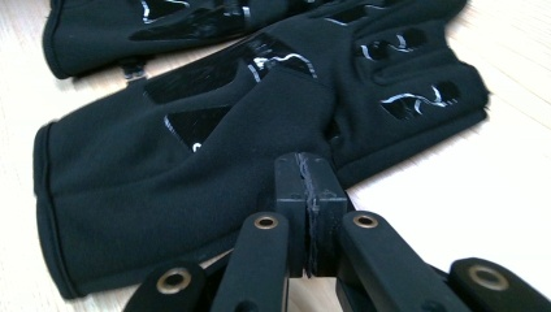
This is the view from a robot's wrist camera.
The distance from the camera to pixel (x=513, y=37) is 148mm.
Along the optical axis, pixel (x=121, y=46) lies beyond pixel (x=348, y=87) by 35mm.
The camera is separated from pixel (x=43, y=269) by 109mm.
